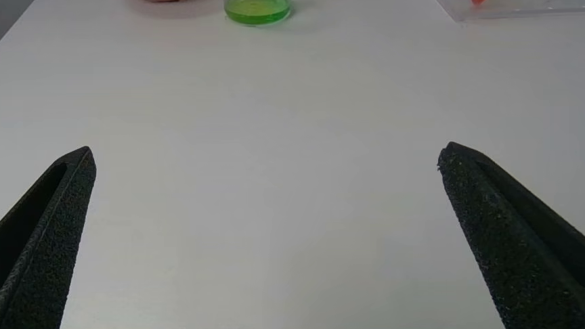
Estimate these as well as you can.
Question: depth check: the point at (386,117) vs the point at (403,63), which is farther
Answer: The point at (403,63)

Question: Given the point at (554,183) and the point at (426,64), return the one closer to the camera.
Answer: The point at (554,183)

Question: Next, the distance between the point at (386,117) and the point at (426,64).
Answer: 9.0 cm

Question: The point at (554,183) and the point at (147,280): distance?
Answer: 26.7 cm

